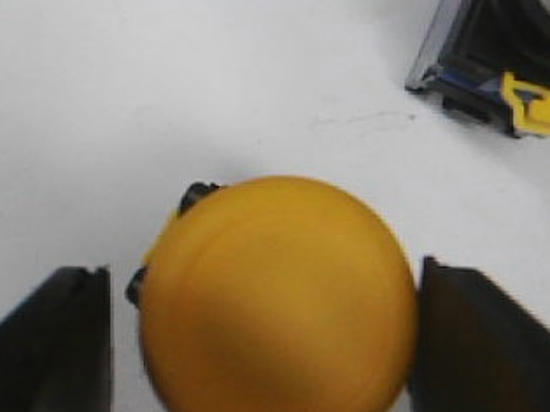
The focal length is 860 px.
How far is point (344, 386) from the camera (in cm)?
11.5
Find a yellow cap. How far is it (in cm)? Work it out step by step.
Pixel: (281, 314)
Endpoints: (141, 320), (416, 320)
Apparent size = 416 − 141 = 275 px
Physical size ≈ 3.8 cm
Distance from the camera = focal length × physical size ÷ apparent size = 860 × 3.8 ÷ 275 = 11.9 cm
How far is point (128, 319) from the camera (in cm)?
18.7
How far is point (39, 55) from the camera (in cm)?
19.3
